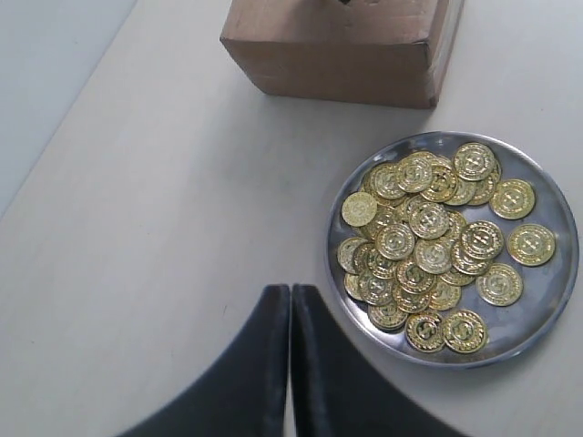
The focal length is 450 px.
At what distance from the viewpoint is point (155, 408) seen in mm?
451

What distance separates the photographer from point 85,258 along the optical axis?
21.44 inches

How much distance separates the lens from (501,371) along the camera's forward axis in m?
0.346

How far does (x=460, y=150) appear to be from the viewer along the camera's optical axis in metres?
0.397

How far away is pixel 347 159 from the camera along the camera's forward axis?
448 mm

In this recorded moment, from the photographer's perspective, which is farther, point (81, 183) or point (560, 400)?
point (81, 183)

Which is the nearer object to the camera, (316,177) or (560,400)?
(560,400)

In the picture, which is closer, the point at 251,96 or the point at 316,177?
the point at 316,177

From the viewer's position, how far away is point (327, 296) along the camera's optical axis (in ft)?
1.361

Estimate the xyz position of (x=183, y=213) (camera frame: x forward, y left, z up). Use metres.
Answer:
(0.506, 0.120, -0.017)

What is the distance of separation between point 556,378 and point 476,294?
7.8 centimetres

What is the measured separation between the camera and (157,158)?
54.6cm

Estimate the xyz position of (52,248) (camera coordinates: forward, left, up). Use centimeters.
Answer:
(57.1, 29.9, -6.4)

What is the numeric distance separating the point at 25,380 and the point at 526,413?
52.2cm

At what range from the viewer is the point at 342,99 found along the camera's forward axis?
0.462 metres

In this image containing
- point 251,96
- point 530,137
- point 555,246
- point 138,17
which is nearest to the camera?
point 555,246

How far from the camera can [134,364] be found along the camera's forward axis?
0.475m

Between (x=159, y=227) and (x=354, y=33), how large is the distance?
0.991 ft

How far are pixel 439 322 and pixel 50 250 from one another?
471mm

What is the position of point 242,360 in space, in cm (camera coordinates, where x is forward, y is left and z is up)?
(8.0, 0.8, -2.9)

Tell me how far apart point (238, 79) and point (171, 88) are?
9.7cm

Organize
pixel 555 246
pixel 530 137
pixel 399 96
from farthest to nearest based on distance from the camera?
pixel 399 96
pixel 530 137
pixel 555 246

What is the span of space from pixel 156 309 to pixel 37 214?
0.803 feet
